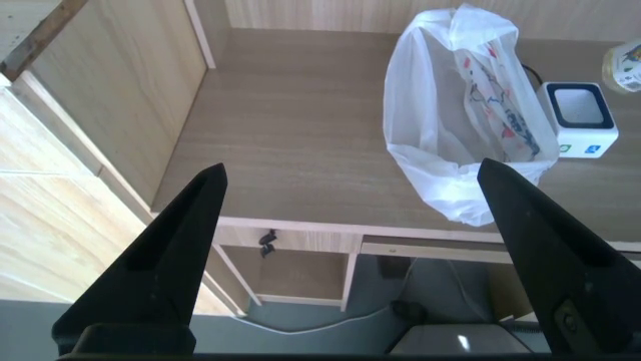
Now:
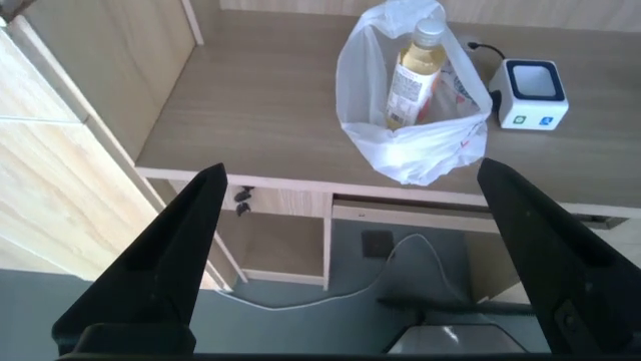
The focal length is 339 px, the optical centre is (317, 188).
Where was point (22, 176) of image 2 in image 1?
[27, 223]
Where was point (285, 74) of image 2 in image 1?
[306, 100]
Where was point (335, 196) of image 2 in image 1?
[365, 236]
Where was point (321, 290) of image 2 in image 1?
[337, 311]
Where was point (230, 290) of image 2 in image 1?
[244, 314]
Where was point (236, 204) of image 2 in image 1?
[261, 246]
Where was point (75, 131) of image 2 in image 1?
[88, 183]
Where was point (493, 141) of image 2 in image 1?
hidden
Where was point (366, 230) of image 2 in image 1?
hidden
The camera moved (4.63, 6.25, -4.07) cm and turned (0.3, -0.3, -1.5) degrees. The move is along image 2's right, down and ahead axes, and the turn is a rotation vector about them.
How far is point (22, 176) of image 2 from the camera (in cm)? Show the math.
In image 1: (27, 223)
Lens distortion: small
Without the rotation = (27, 223) rotated by (-0.3, 0.3, 1.5) degrees = (29, 217)
Shift in y = 217 - 176 = 41 px
Pixels from centre = 217 - 188 = 29 px
Depth = (focal length * move down - pixels from centre * move ahead) / shift = (339 * 6.25 - 29 * (-4.07)) / 41 = (2118.75 - (-118.03)) / 41 = 2236.78 / 41 = 54.6 cm
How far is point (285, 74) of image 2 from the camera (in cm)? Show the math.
In image 1: (306, 100)
Lens distortion: small
Without the rotation = (306, 100) rotated by (-0.3, 0.3, 1.5) degrees = (310, 102)
Shift in y = 102 - 74 = 28 px
Pixels from centre = 102 - 188 = -86 px
Depth = (focal length * move down - pixels from centre * move ahead) / shift = (339 * 6.25 - (-86) * (-4.07)) / 28 = (2118.75 - 350.02) / 28 = 1768.73 / 28 = 63.2 cm
